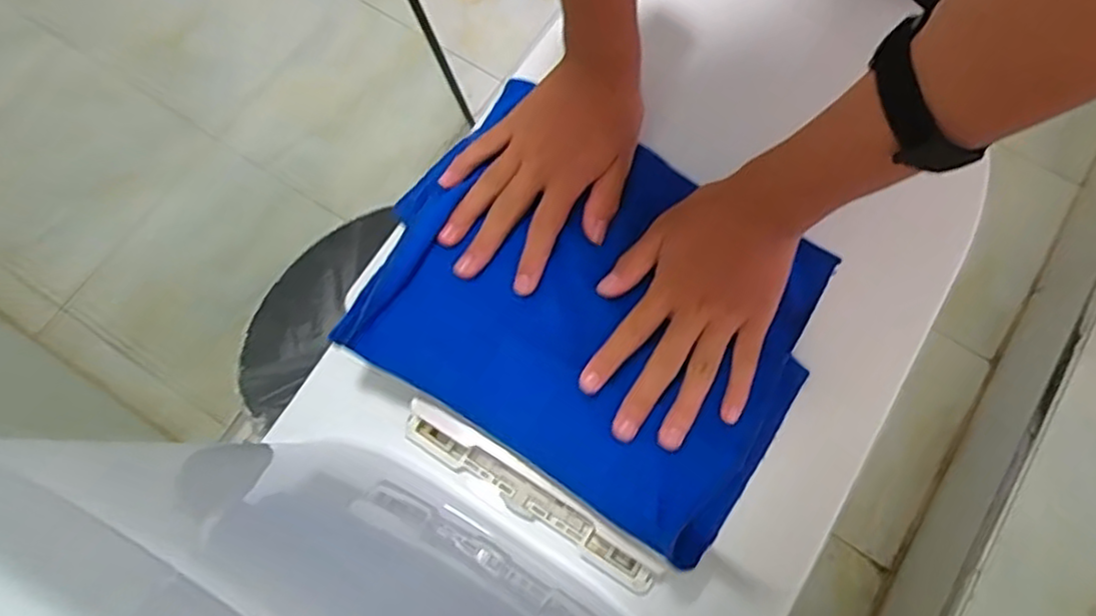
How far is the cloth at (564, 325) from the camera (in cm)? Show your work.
Edge pixels: (397, 201), (781, 424)
Actual size ≈ 29.4 cm
Apparent size = √((781 - 397)² + (424 - 201)²) = 444 px
Focal length ≈ 680 px
Distance = focal length · actual size / apparent size = 680 · 29.4 / 444 = 45.0 cm
